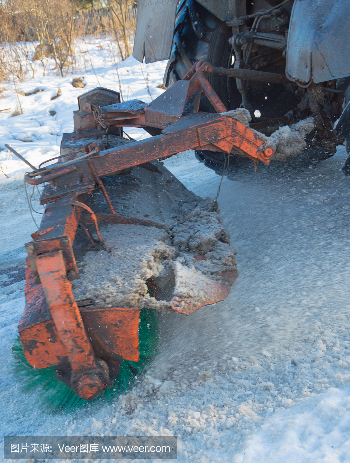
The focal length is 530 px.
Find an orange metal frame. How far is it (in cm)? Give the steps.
Position in the image: (67, 207)
Edges: (37, 367), (201, 61)
Size in pixels = √((201 − 37)² + (367 − 61)²) = 347 px
Physical size ≈ 135.0 cm
Distance = focal length × physical size ÷ size in pixels = 530 × 135.0 ÷ 347 = 206.2 cm
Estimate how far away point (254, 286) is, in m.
2.47
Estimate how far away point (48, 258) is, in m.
1.85
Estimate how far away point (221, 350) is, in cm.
216.5
